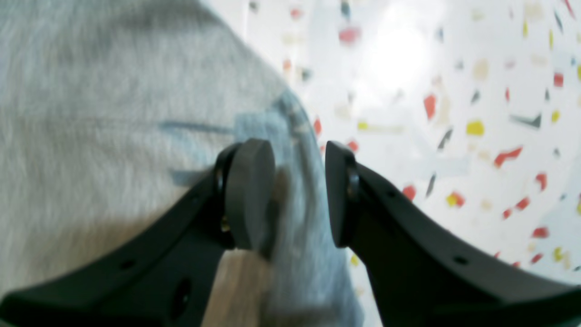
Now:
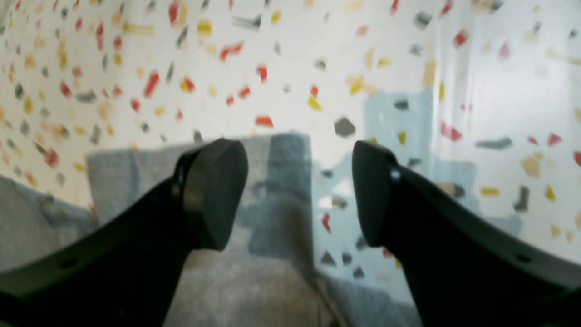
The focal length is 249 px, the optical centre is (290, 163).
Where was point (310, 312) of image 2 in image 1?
out of view
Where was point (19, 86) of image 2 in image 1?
out of view
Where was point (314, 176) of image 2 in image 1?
hidden
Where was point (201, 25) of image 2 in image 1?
out of view
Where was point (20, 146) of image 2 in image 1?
out of view
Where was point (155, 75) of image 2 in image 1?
out of view
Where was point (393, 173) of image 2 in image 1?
on the gripper
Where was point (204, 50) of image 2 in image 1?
out of view
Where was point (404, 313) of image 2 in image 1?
out of view
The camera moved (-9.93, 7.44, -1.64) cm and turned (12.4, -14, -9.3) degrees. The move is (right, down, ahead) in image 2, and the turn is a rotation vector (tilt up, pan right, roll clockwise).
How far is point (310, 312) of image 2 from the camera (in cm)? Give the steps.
In image 1: out of view, so can't triangulate
Estimated depth ≈ 16.7 cm
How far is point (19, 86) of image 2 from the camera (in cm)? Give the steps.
In image 1: out of view, so can't triangulate
Estimated depth ≈ 21.5 cm
